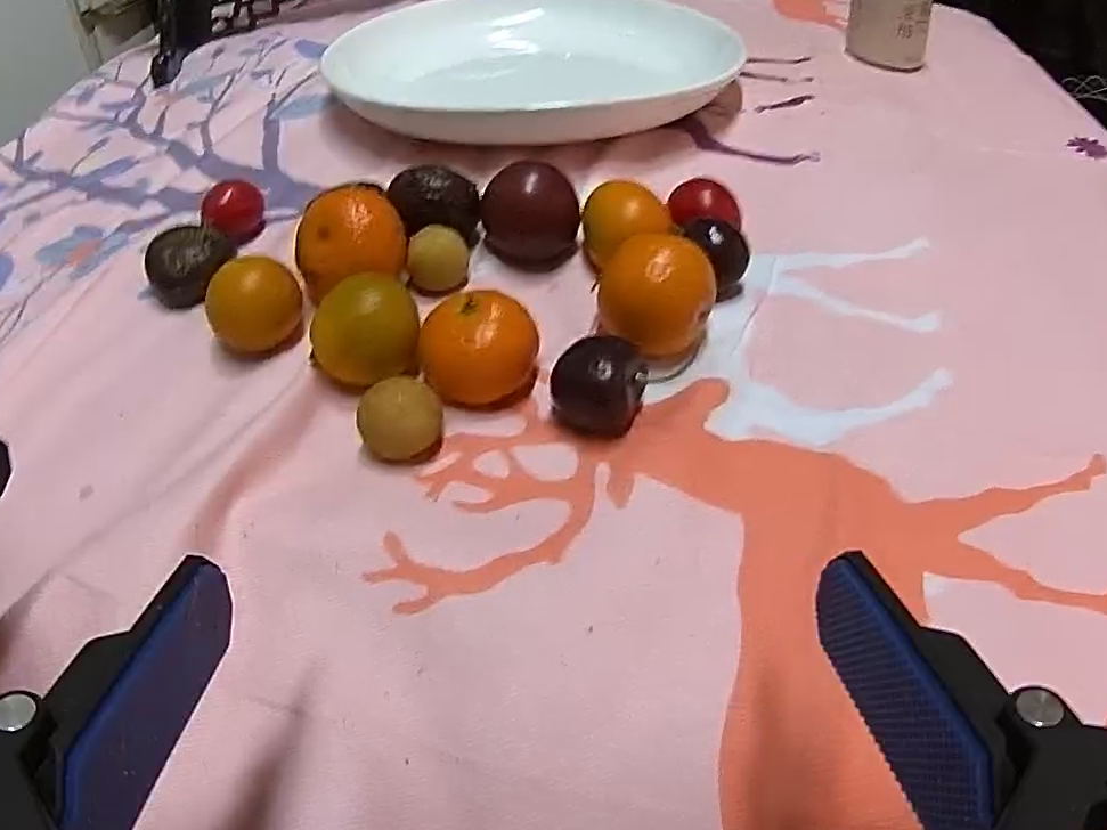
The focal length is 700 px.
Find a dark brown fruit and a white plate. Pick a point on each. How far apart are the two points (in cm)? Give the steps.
Dark brown fruit: at (528, 205), depth: about 26.1 cm
White plate: at (496, 66), depth: about 43.7 cm
Gap in the image plane: about 13.8 cm
Depth gap = 43.7 - 26.1 = 17.6 cm
Distance = sqrt(gap in the image plane^2 + depth gap^2) = sqrt(13.8^2 + 17.6^2) = 22.4 cm
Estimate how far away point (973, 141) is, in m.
0.352
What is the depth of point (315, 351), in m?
0.224
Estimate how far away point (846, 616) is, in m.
0.098
